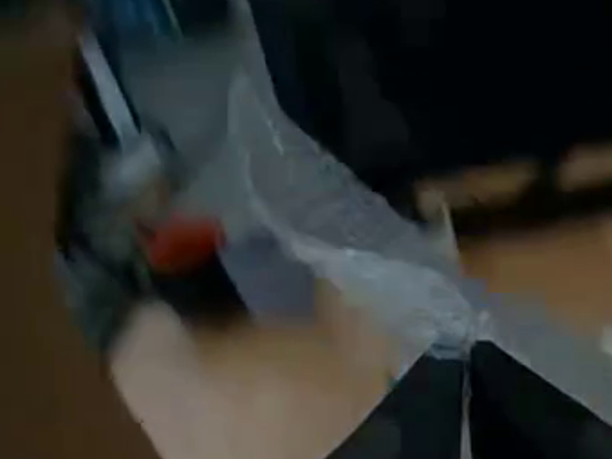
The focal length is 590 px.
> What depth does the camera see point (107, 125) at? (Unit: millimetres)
3054
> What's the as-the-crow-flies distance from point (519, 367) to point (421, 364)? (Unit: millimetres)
15
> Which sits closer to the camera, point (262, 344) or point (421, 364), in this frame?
point (421, 364)
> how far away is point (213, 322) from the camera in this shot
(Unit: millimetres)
751
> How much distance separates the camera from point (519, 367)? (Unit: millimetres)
85
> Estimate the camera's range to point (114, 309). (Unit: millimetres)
853
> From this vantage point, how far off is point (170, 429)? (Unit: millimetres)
601
